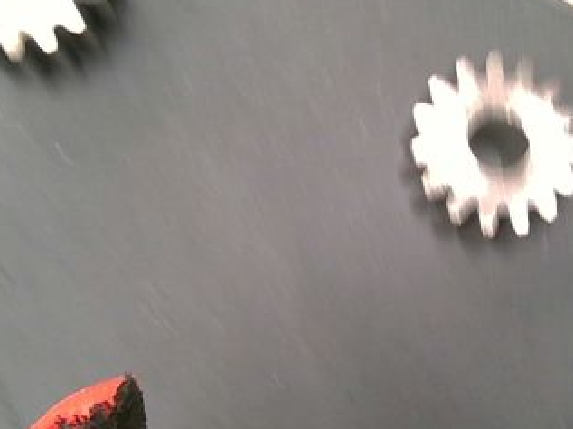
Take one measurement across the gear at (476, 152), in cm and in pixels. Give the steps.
Physical span ≈ 3.8 cm
Opposite edges: (424, 171), (572, 118)
Apparent span = √((572 - 424)² + (171 - 118)²) = 157 px
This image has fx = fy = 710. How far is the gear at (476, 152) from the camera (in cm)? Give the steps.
Depth = focal length × physical span / apparent span = 710 × 3.8 / 157 = 17.2 cm
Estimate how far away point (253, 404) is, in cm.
17.6
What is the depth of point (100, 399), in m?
0.09
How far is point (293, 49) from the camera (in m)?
0.19
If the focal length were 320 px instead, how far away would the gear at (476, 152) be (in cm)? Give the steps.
Depth = focal length × physical span / apparent span = 320 × 3.8 / 157 = 7.7 cm
